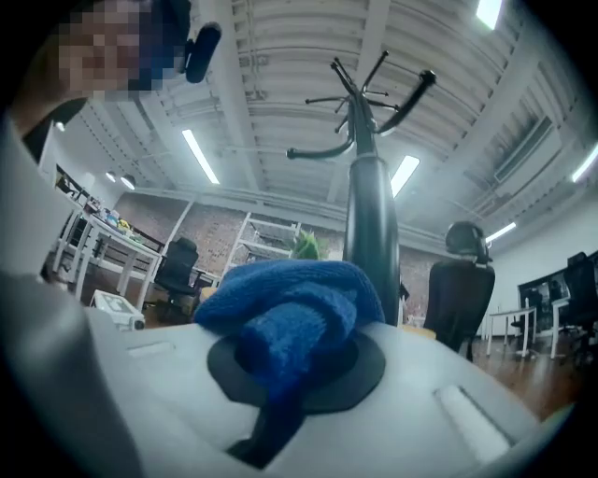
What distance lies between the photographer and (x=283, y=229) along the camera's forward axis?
98.23 inches

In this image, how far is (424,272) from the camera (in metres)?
2.70

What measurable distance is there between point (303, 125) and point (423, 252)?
3839 millimetres

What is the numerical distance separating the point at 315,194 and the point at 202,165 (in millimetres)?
2355

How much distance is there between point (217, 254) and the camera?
110.27 inches

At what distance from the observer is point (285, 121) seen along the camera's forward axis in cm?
176.4

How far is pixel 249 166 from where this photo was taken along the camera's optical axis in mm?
2294

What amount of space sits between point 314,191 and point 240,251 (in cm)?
206.1

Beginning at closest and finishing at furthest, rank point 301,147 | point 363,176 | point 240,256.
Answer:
point 363,176 → point 301,147 → point 240,256

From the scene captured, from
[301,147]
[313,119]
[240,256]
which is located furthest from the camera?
[240,256]

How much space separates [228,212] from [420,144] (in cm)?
401.4

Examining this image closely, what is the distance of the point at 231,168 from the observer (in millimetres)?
2742

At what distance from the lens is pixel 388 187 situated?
132mm

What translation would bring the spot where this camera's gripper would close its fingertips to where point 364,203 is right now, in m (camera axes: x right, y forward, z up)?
(0.068, 0.022, 0.085)

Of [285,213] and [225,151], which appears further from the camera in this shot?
[285,213]

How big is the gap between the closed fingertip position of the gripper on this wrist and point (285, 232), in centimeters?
254.8

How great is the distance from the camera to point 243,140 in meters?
1.85

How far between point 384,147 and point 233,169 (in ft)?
9.63

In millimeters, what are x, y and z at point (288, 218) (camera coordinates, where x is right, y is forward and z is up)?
(-312, 3188, 397)

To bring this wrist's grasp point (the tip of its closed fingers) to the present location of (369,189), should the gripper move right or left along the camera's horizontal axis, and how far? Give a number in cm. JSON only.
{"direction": "right", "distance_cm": 7.5}

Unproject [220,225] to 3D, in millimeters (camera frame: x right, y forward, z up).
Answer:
(-1949, 3083, 258)

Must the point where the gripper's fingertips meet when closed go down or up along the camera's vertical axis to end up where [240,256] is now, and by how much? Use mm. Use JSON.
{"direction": "down", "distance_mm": 368}

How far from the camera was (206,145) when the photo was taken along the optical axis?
2.28 meters

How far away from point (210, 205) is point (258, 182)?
162.8 cm

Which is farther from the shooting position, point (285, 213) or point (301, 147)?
point (285, 213)

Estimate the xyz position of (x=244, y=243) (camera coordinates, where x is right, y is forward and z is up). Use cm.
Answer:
(-96.9, 227.5, -11.7)

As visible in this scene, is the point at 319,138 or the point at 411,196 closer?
the point at 319,138
